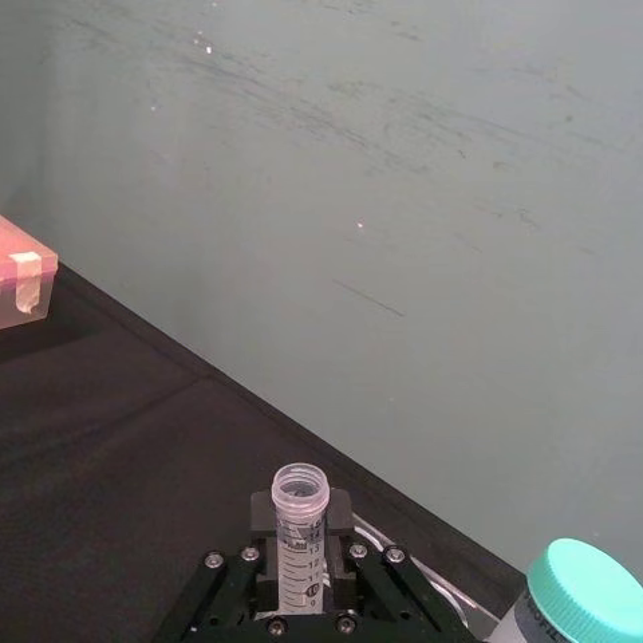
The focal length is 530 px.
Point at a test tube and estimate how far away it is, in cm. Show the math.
Position in the image: (300, 488)
Opposite edges: (277, 538), (323, 538)
Apparent size = 323 - 277 = 46 px
Physical size ≈ 1.3 cm
Distance = focal length * physical size / apparent size = 530 * 1.3 / 46 = 15.0 cm
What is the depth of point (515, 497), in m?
0.687
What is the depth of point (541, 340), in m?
0.616
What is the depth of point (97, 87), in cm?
85.6
